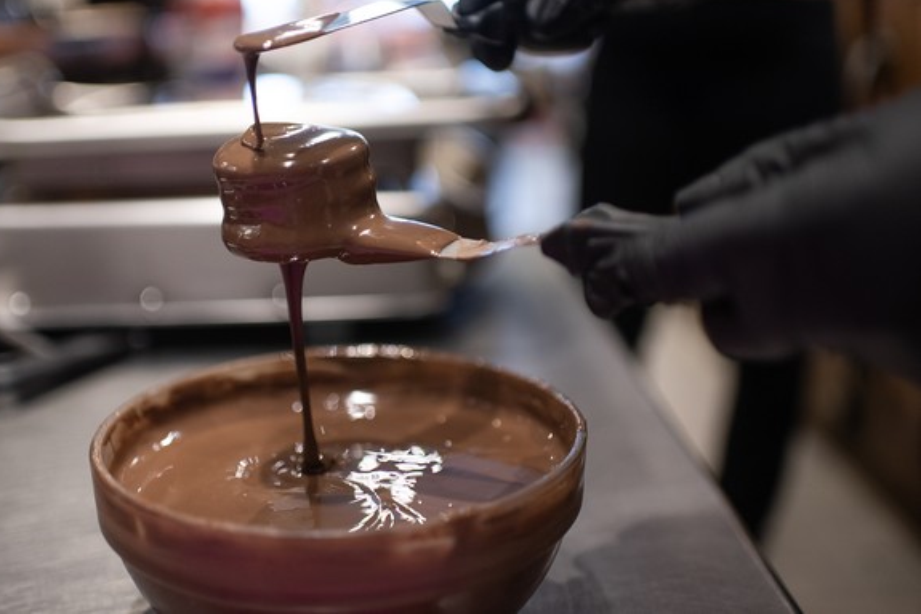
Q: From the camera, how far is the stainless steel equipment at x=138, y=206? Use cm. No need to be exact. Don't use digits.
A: Ninety centimetres
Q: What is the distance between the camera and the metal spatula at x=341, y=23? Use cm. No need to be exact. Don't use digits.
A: Sixty centimetres
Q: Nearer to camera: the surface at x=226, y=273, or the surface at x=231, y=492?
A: The surface at x=231, y=492
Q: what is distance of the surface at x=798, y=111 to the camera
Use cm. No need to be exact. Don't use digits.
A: One hundred fifteen centimetres
